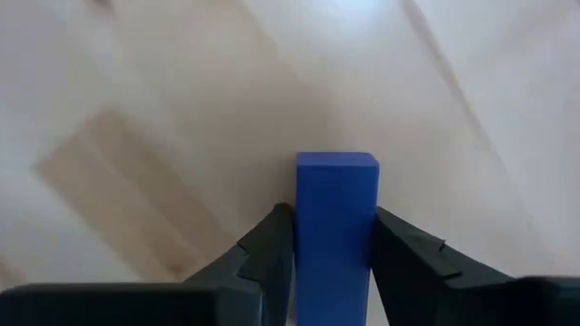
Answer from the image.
Prompt: i need the depth for the surface at column 8, row 140
A rough figure will do. Don't use digits.
Response: eleven centimetres

Prompt: Estimate depth: the surface at column 228, row 157. A rough figure will do. Don't use digits.
Response: eleven centimetres

Prompt: the depth at the surface at column 401, row 42? A rough figure will do. Don't use digits.
Response: nine centimetres

Prompt: Camera distance of the surface at column 249, row 118? A rough figure will do. Don't use digits.
Response: ten centimetres

Prompt: Find the depth of the surface at column 153, row 201. A rough figure will do. Don't use digits.
Response: eleven centimetres

Prompt: From the camera, how far is the surface at column 230, row 218? A rough figure will do. Don't use digits.
Response: eleven centimetres

Prompt: What's the distance to the surface at column 340, row 128 from the camera position? A rough figure will do. Don't use digits.
Response: ten centimetres

